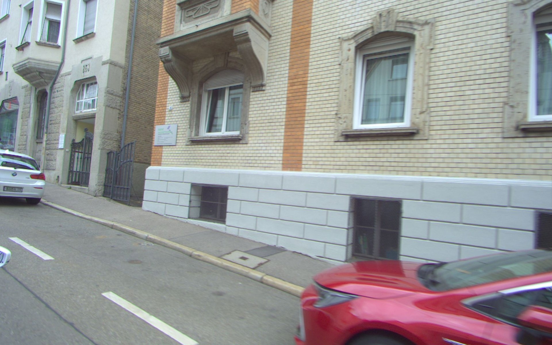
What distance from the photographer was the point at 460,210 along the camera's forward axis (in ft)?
14.8

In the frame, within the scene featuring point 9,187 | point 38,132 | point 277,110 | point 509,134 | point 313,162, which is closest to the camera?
point 509,134

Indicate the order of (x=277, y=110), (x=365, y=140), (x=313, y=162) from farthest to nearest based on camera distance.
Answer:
(x=277, y=110) > (x=313, y=162) > (x=365, y=140)

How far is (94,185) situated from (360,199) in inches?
382

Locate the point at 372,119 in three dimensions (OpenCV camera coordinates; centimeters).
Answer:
(202, -124, 603)

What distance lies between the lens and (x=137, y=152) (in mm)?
11559

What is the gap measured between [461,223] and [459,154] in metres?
1.07

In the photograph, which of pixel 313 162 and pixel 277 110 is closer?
pixel 313 162

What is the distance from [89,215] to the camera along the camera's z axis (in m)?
7.68

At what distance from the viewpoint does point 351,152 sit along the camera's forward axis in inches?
219

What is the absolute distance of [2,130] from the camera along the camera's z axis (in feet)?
53.0

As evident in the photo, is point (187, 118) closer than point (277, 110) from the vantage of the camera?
No

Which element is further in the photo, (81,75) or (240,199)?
(81,75)

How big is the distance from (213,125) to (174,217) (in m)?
2.71

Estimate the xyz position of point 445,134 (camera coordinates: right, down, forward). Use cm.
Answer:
(283, -73, 476)

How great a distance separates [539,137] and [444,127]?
1.23m

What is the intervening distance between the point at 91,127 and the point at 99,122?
2865 mm

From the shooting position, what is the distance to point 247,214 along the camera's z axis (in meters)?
6.65

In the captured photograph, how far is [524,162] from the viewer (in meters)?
4.23

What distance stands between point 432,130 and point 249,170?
12.8 ft

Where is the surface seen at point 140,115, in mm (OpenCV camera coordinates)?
(-5597, -2541, 11581)

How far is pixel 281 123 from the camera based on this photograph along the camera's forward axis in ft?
21.1

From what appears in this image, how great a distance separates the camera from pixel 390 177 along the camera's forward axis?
512 cm
